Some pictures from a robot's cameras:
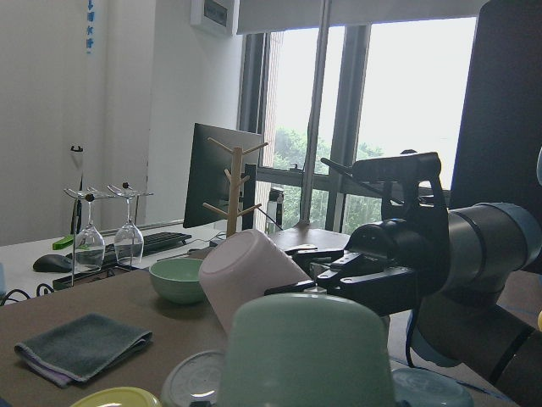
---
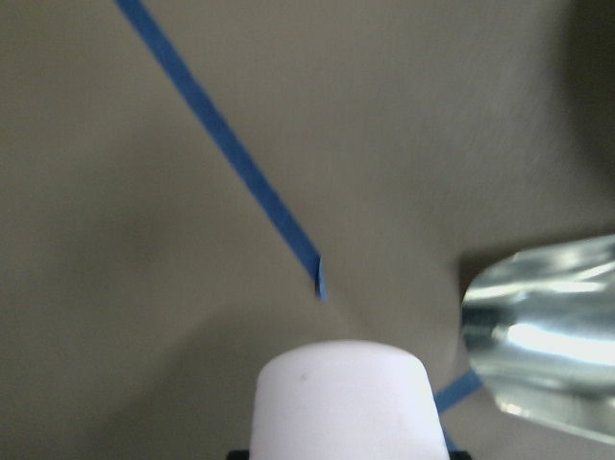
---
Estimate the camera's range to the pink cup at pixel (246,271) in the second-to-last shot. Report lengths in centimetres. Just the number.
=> 27.1
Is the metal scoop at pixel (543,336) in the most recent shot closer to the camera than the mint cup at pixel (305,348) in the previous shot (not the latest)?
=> no
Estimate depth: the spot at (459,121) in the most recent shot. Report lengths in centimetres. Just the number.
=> 19.5
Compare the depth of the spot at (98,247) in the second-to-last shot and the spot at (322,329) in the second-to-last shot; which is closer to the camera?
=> spot at (322,329) in the second-to-last shot
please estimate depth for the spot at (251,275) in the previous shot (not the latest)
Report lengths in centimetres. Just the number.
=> 27.2
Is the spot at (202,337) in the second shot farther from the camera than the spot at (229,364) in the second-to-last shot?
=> yes
